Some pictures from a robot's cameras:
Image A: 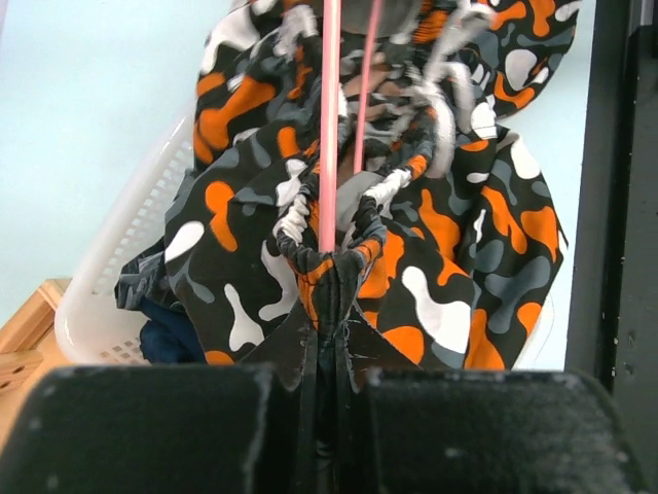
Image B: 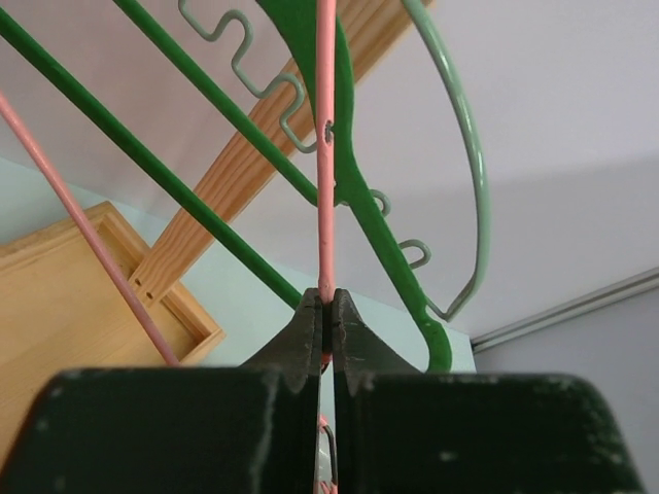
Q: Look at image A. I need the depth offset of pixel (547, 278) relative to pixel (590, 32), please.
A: -15.4 cm.
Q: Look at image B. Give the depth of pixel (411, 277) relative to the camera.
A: 19.8 cm.
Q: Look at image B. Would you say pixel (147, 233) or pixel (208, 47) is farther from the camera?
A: Pixel (147, 233).
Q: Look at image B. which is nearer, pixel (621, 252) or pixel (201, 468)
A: Pixel (201, 468).
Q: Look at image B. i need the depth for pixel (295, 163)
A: 52.6 cm.
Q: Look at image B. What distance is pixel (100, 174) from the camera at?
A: 54.2 cm.
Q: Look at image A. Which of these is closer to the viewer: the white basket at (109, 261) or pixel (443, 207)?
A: Pixel (443, 207).
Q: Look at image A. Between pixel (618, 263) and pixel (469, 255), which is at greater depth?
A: Pixel (618, 263).
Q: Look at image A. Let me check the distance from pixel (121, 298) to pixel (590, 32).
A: 52.7 cm.
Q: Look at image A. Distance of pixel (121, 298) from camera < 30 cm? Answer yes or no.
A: No.
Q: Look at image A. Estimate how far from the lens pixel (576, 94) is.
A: 40.1 cm.
